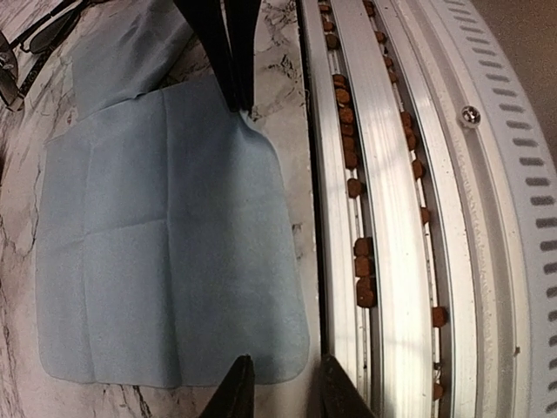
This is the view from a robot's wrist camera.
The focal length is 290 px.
<question>what depth is the point at column 236, row 87 at
Report lengths in centimeters. Number only.</question>
<answer>11.0</answer>
<question>I need to know if the point at column 231, row 154 is closer than 6 centimeters to the camera.</question>
<answer>nope</answer>
<question>How far does the camera sit from the point at column 481, row 152, in centimeters? Number only.</question>
<answer>11.3</answer>
